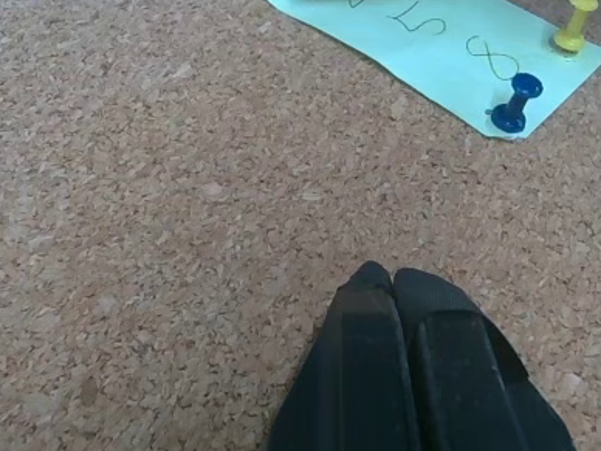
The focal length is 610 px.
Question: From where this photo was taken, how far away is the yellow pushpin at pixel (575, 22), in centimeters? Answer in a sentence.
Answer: From where the picture was taken, the yellow pushpin at pixel (575, 22) is about 14.5 centimeters away.

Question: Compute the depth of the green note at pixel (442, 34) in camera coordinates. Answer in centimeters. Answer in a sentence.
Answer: From where the picture was taken, the green note at pixel (442, 34) is about 15.2 centimeters away.

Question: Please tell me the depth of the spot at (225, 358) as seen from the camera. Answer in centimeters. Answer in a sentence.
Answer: The spot at (225, 358) is at a depth of 9.8 centimeters.

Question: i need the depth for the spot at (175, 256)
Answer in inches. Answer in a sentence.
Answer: The spot at (175, 256) sits 4.3 inches from the camera.

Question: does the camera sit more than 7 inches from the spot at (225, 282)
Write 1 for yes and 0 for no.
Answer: 0

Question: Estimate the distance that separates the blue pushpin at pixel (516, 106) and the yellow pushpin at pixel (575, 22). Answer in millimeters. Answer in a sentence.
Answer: The estimated distance from the yellow pushpin at pixel (575, 22) to the blue pushpin at pixel (516, 106) is 35 millimeters.

